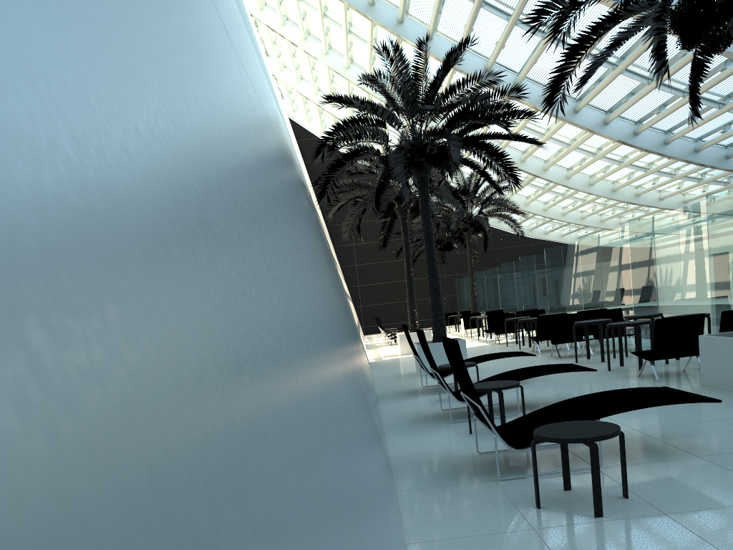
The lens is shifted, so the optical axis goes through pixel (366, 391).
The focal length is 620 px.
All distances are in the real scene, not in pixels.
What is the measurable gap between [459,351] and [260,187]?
274 centimetres

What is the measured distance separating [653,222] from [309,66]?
19.1 meters

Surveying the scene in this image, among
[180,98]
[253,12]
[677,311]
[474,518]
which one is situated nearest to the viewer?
[180,98]

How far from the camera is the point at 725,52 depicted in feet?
41.2

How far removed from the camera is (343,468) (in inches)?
74.2

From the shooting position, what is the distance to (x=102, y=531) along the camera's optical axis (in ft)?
1.30

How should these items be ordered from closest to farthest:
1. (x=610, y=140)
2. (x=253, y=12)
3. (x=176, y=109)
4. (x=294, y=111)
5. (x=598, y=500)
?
(x=176, y=109)
(x=598, y=500)
(x=610, y=140)
(x=253, y=12)
(x=294, y=111)

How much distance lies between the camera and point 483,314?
2963 centimetres

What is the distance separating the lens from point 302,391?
157 cm

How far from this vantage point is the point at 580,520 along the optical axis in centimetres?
393

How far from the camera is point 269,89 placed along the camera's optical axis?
10524 millimetres

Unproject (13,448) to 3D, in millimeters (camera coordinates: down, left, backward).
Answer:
(31, 190, -337)

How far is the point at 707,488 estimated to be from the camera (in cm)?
423

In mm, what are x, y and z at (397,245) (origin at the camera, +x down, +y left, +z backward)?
(-8694, -1856, -37203)

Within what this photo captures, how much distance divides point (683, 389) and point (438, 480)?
4532 mm

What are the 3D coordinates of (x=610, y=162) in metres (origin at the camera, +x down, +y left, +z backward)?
(-7.94, -8.46, -21.65)

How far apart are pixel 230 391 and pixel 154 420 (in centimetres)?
30

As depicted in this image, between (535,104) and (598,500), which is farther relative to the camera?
(535,104)

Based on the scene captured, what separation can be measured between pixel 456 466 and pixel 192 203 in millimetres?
4759

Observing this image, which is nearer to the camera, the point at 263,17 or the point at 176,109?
the point at 176,109

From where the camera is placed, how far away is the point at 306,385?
169cm

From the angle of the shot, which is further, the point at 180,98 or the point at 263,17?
the point at 263,17

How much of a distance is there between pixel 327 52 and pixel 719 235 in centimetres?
1885
